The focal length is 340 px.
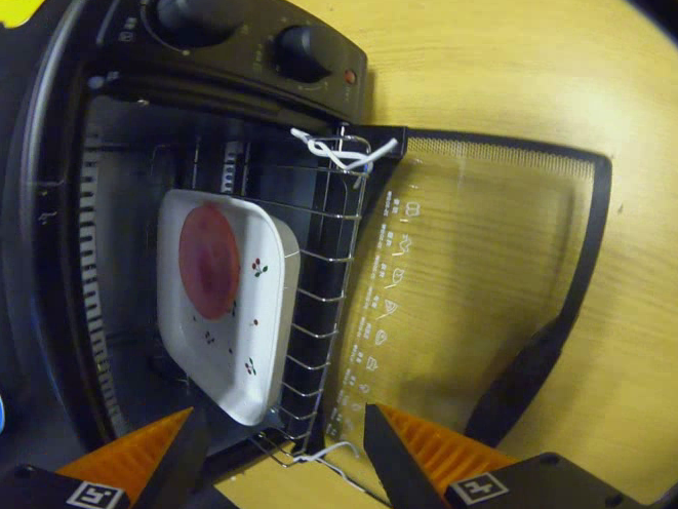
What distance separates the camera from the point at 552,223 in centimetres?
15.8

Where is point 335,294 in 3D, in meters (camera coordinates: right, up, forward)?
(-0.001, -0.025, 0.188)

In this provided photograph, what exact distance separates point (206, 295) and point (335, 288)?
3.15 inches

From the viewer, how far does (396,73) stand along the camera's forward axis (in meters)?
0.196

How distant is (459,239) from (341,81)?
0.123 meters

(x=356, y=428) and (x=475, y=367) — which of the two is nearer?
(x=475, y=367)

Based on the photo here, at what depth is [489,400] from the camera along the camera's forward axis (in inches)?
7.04

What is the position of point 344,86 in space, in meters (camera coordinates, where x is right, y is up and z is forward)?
(0.007, 0.112, 0.174)

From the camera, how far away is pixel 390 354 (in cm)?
21.5

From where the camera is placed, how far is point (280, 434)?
217 mm

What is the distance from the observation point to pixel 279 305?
0.528 ft

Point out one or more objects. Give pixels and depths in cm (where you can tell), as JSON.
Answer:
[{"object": "wire rack", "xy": [328, 307]}, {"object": "white string", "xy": [339, 157]}, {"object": "light wooden table", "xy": [645, 153]}, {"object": "black toaster oven", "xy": [226, 40], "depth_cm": 10.2}, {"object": "white square plate", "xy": [246, 349], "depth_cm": 17.7}]

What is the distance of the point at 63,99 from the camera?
0.068 m

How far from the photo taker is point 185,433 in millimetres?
108

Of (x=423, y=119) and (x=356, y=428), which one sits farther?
(x=356, y=428)

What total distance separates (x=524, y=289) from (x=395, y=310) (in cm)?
8.4

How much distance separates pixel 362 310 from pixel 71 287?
0.177 meters

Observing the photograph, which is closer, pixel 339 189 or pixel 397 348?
pixel 339 189
